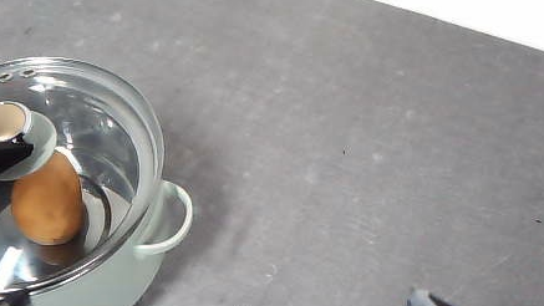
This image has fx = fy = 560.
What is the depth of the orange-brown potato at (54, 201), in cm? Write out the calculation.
True span ≈ 6.6 cm
Edges: (20, 227), (80, 183)
Apparent span = √((80 − 20)² + (227 − 183)²) = 74 px
Depth = focal length × true span / apparent span = 560 × 6.6 / 74 = 49.9 cm
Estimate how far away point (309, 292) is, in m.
0.569
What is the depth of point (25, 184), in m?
0.493
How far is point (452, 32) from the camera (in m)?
0.788
